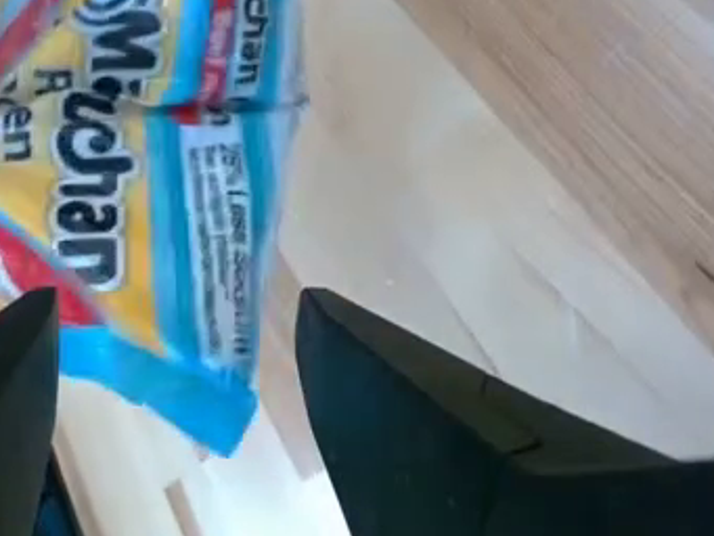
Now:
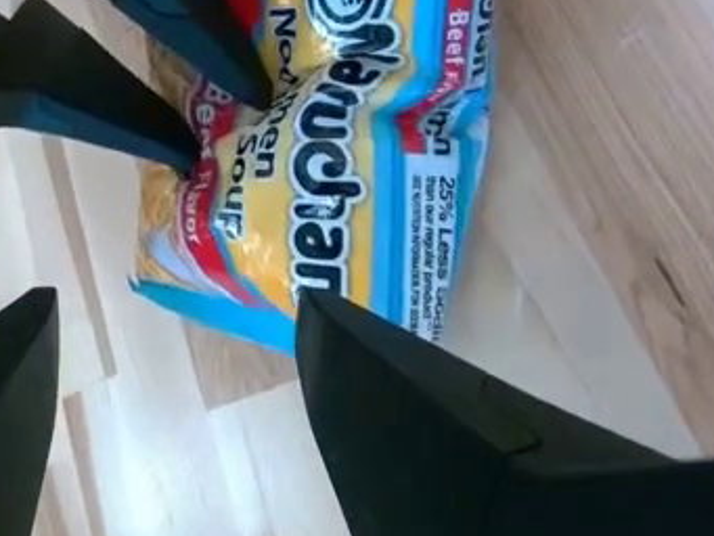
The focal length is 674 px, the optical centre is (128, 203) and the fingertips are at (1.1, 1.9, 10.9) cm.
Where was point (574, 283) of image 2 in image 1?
[622, 298]
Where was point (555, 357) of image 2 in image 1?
[624, 374]
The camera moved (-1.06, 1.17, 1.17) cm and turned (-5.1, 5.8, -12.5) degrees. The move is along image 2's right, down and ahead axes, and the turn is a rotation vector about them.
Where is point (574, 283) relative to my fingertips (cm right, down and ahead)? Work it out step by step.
Same point in image 1: (622, 298)
Lens distortion: small
Corrected for the turn = (622, 298) rotated by (5.1, -5.8, 12.5) degrees = (496, 323)
Disparity in x = 496 − 574 = -78 px
Pixels from centre = 496 − 128 = 368 px
Depth = (focal length × move right − pixels from centre × move ahead) / disparity = (674 × (-1.06) − 368 × 1.17) / (-78) = (-714.44 − 430.56) / (-78) = -1145 / (-78) = 14.7 cm
Right of the camera ≈ 9.9 cm
Down from the camera ≈ 1.8 cm
Offset = (right, down, depth) − fingertips = (9.9, 1.8, 14.7) − (1.1, 1.9, 10.9) = (8.8, -0.1, 3.8) cm
Between the fingers? no
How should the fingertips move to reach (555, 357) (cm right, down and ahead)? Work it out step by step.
Same point in image 1: (624, 374)
Lens distortion: small
Corrected for the turn = (624, 374) rotated by (5.1, -5.8, 12.5) degrees = (479, 390)
Disparity in x = 479 − 555 = -76 px
Pixels from centre = 479 − 128 = 351 px
Depth = (focal length × move right − pixels from centre × move ahead) / disparity = (674 × (-1.06) − 351 × 1.17) / (-76) = (-714.44 − 410.67) / (-76) = -1125.11 / (-76) = 14.8 cm
Right of the camera = (x − centre x) × depth / focal length = (555 − 128) × 14.8 / 674 = 9.4 cm
Down from the camera = (y − centre y) × depth / focal length = (357 − 203) × 14.8 / 674 = 3.4 cm
Offset = (right, down, depth) − fingertips = (9.4, 3.4, 14.8) − (1.1, 1.9, 10.9) = (8.3, 1.5, 3.9) cm
Between the fingers? no
